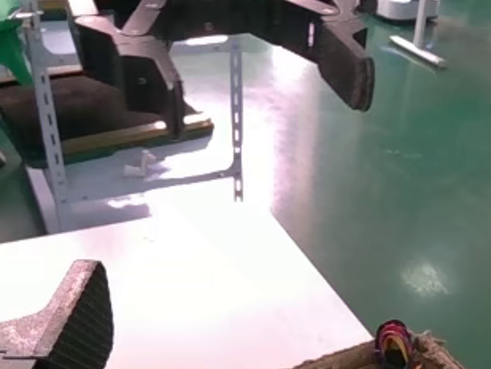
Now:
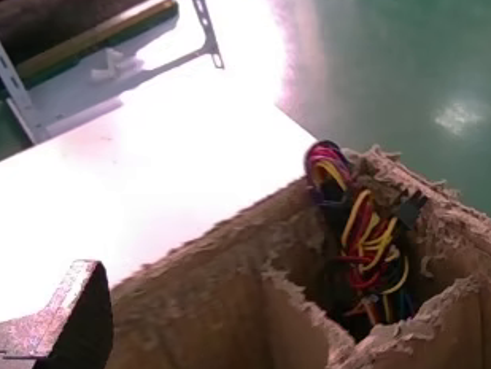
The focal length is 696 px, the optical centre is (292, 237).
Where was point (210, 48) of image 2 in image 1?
[234, 173]
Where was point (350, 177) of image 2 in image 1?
[411, 352]
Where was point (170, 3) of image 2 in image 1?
[208, 124]
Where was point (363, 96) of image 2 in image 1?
[354, 247]
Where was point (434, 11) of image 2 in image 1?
[432, 188]
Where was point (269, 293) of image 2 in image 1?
out of view
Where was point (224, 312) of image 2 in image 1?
out of view
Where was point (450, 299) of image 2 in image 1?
out of view
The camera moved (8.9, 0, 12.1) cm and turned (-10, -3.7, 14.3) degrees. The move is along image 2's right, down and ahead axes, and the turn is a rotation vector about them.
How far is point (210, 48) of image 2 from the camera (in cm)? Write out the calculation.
In image 1: (234, 173)
Lens distortion: small
Corrected for the turn = (234, 173) rotated by (10, 3.7, -14.3) degrees = (248, 60)
Parallax in x = 248 - 210 = 38 px
Pixels from centre = 248 - 292 = -44 px
Depth = (focal length * move right - pixels from centre * move ahead) / parallax = (696 * 8.9 - (-44) * 12.1) / 38 = (6194.4 - (-532.4)) / 38 = 6726.8 / 38 = 177.0 cm
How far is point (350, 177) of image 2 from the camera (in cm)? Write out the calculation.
In image 1: (411, 352)
Lens distortion: small
Corrected for the turn = (411, 352) rotated by (10, 3.7, -14.3) degrees = (466, 193)
Parallax in x = 466 - 350 = 116 px
Pixels from centre = 466 - 292 = 174 px
Depth = (focal length * move right - pixels from centre * move ahead) / parallax = (696 * 8.9 - 174 * 12.1) / 116 = (6194.4 - 2105.4) / 116 = 4089 / 116 = 35.2 cm
